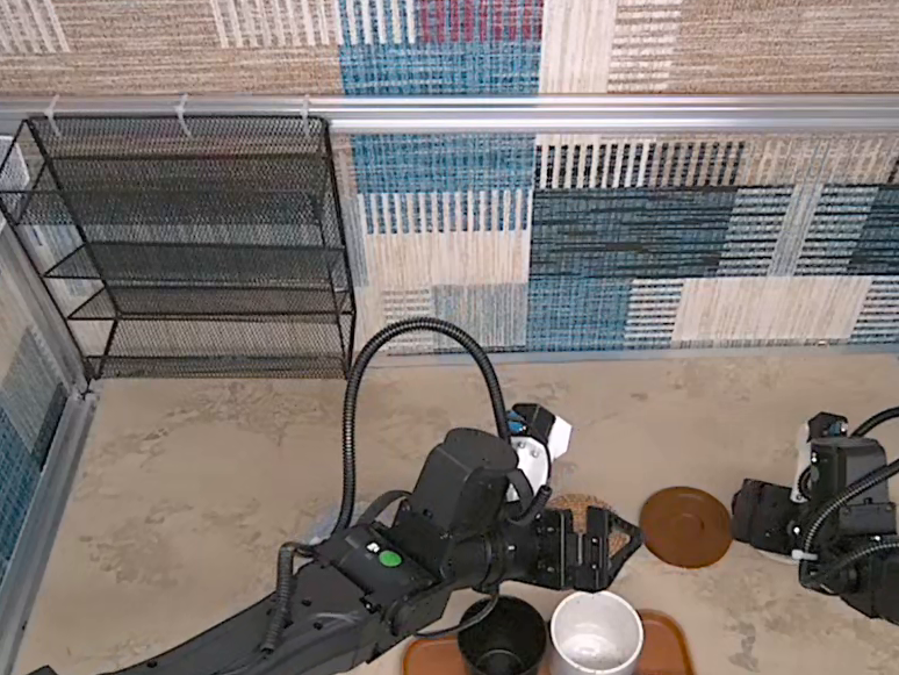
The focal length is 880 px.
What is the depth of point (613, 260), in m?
1.158
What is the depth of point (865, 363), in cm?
123.3
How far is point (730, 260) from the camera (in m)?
1.160
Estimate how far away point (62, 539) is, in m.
1.059
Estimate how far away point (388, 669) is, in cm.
94.2
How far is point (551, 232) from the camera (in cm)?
111.7
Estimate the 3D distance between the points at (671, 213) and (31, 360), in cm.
85.0
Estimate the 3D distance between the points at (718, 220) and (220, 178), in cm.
61.4
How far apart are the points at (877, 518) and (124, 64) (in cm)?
86.3
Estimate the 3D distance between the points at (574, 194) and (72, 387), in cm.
75.2
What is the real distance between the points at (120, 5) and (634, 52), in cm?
52.5
